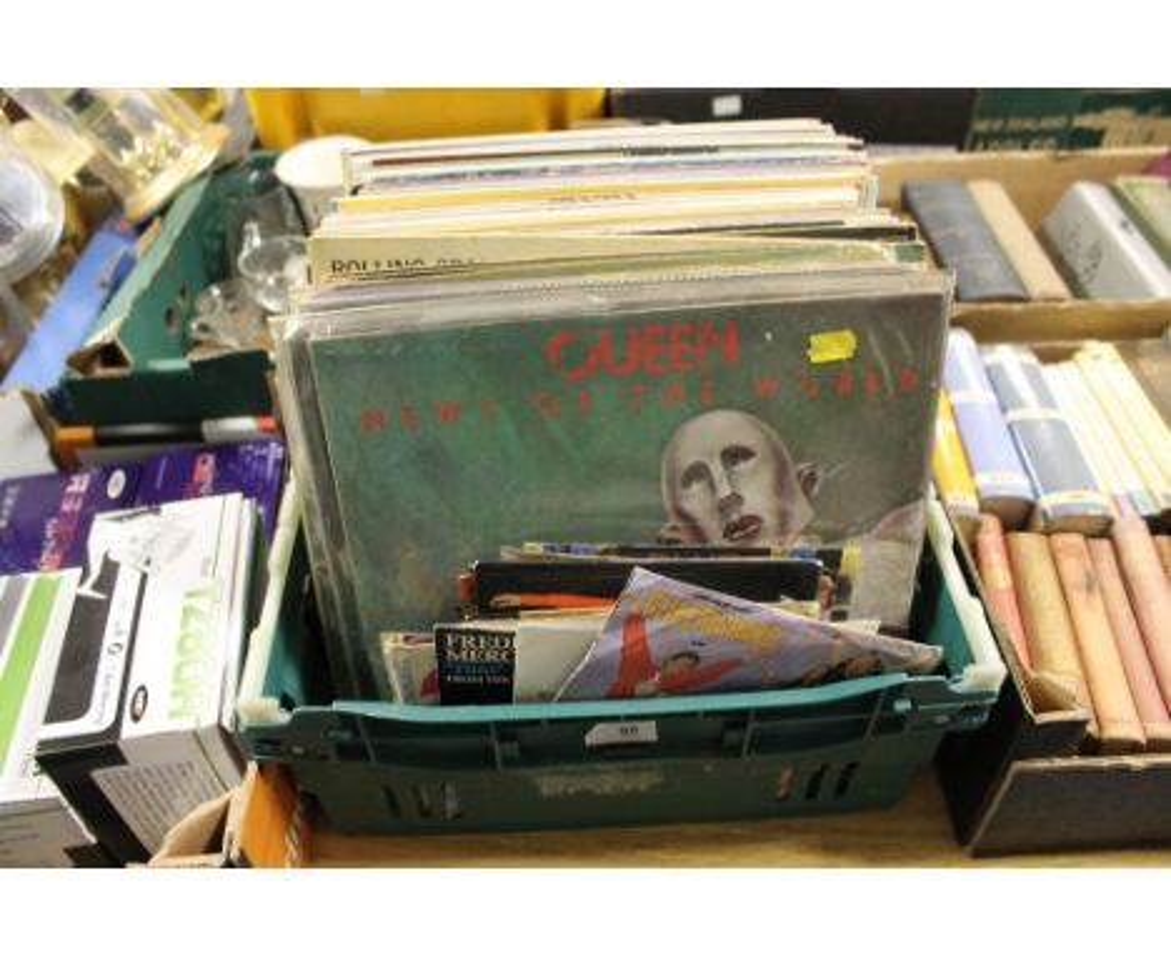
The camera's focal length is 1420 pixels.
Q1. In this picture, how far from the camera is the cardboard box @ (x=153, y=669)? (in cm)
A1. about 70.4 centimetres

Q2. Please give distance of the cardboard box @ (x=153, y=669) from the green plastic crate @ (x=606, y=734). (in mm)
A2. about 230 millimetres

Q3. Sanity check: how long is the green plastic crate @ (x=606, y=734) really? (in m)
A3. about 0.354 metres

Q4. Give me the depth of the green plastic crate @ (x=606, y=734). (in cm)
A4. about 66.3 centimetres

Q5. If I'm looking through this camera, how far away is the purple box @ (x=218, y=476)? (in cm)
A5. about 87.1 centimetres

